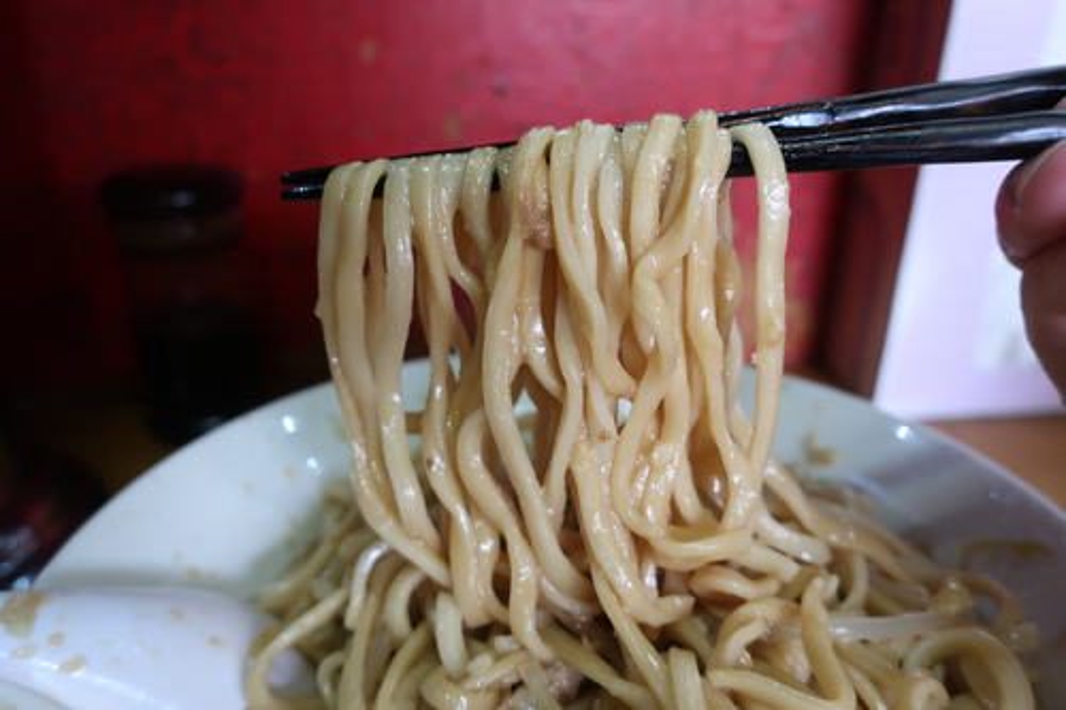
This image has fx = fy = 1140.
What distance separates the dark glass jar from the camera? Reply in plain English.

Its depth is about 456 millimetres.

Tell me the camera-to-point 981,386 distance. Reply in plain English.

I'd estimate 496 millimetres.

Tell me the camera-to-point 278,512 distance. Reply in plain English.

381 millimetres from the camera.

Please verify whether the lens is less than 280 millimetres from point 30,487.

No.

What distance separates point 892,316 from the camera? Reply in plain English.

Maybe 476 millimetres.

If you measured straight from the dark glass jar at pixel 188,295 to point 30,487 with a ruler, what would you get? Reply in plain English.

Looks like 95 millimetres.

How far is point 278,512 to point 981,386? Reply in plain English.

approx 305 millimetres

